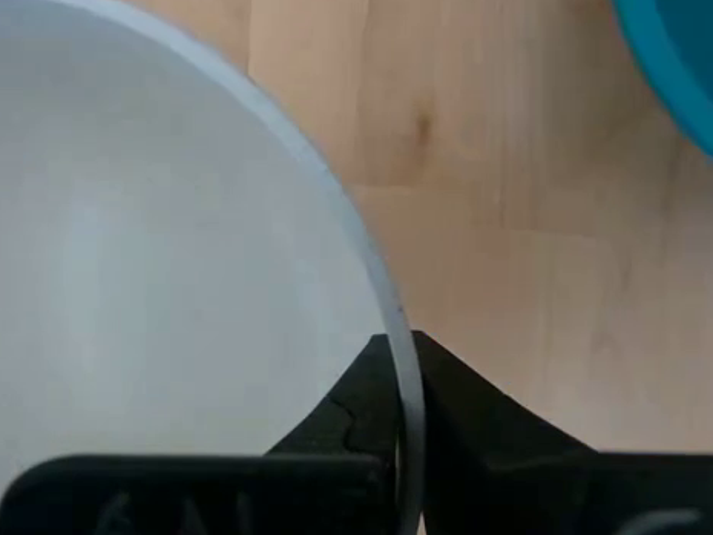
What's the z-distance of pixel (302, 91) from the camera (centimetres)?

19.2 centimetres

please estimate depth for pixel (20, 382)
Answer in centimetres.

13.4 centimetres

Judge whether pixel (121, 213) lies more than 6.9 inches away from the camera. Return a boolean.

False

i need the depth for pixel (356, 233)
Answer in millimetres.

84 millimetres

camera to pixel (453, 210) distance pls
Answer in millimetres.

180 millimetres

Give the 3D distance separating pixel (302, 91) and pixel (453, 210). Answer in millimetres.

74 millimetres

